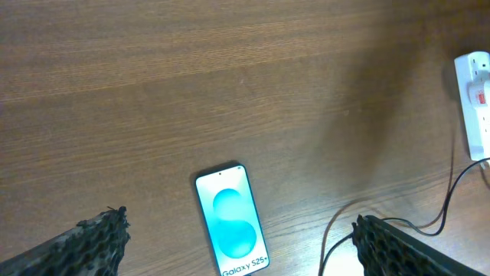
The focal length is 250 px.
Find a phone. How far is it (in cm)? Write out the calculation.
Pixel: (225, 195)
Edges: (208, 229), (257, 215)
Span in the image = sqrt((257 - 208)^2 + (229 - 215)^2) = 51 px
Actual span: about 7.3 cm
Distance = focal length * actual span / span in the image = 250 * 7.3 / 51 = 35.8 cm
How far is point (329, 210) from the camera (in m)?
0.402
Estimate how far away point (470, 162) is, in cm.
48.5
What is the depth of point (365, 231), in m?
0.093
